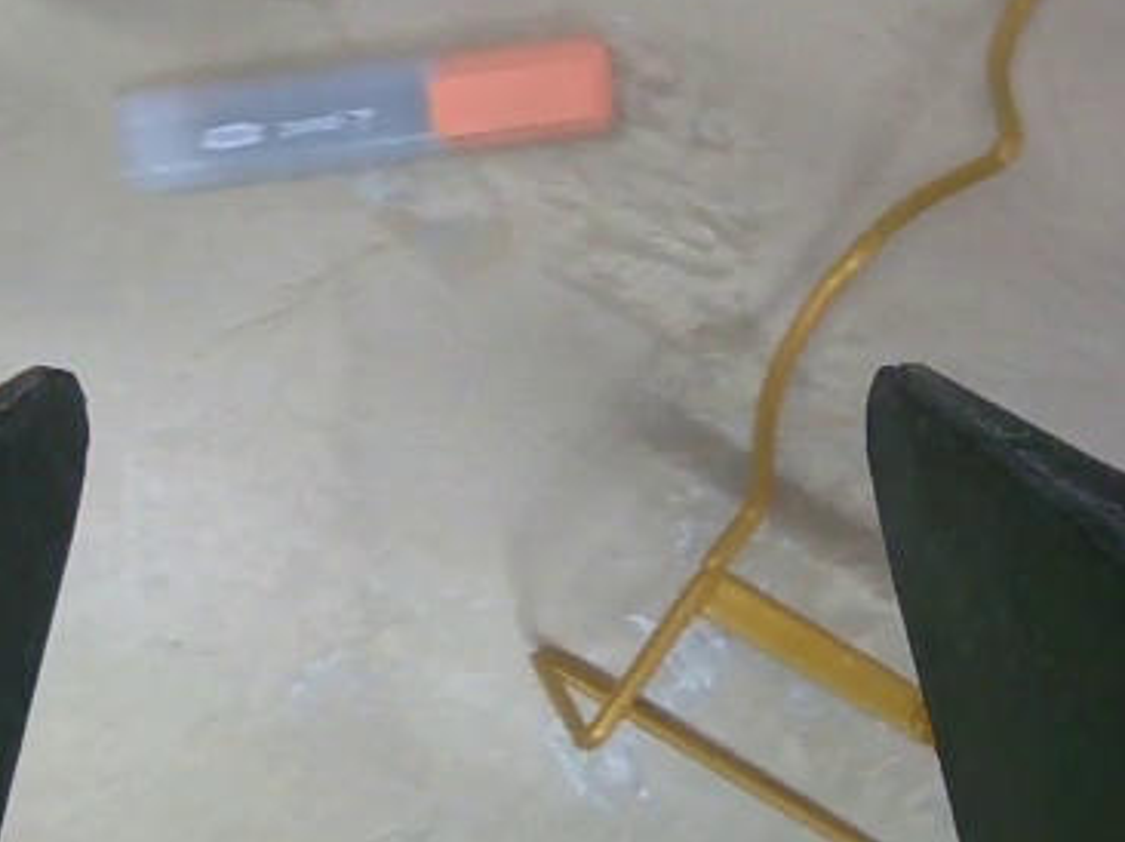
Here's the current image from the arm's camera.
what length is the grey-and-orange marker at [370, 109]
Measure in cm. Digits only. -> 11.8
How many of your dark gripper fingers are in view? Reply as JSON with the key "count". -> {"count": 2}
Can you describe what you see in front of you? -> I see a pale, slightly marked surface with a grey marker-like object with an orange end lying near the upper left. A gold-coloured wire shape runs from the upper right down towards the bottom. The dark tips of my gripper show at the left and right edges.
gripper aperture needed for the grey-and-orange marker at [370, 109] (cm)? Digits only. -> 2.5
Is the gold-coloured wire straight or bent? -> It is bent, with smooth curves and some sharp corners.
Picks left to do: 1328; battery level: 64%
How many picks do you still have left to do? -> 1328 picks
